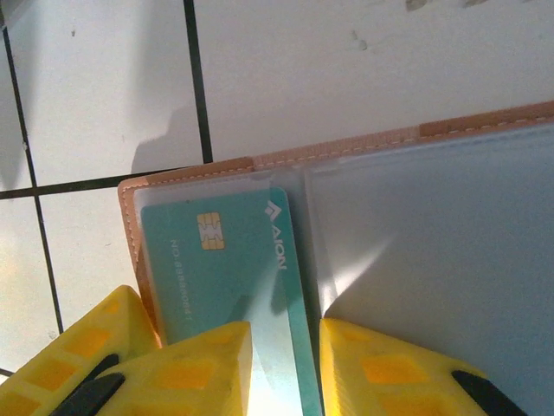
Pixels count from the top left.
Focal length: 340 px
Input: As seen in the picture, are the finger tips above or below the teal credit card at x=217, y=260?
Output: below
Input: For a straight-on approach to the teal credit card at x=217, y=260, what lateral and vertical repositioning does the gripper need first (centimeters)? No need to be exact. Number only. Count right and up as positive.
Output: -2, +1
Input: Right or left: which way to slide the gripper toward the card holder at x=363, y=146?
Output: right
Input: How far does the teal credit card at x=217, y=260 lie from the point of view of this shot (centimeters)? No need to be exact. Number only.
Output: 10
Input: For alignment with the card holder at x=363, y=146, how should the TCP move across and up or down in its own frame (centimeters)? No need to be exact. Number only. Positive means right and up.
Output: +2, +5
